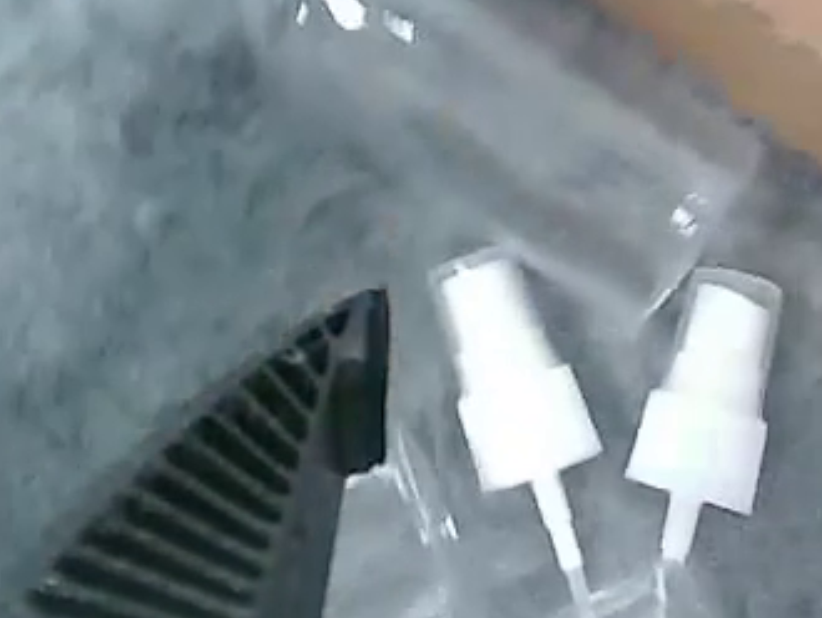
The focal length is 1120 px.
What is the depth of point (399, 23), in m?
0.238
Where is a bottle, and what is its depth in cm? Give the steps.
Location: (364, 31)
Opposite edges: (382, 167), (499, 18)
Size in the image = √((499 - 382)² + (167 - 18)²) = 189 px
True size ≈ 4.1 cm
Depth = focal length × true size / size in the image = 1120 × 4.1 / 189 = 24.3 cm
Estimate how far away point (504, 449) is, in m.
0.204
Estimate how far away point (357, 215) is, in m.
0.225
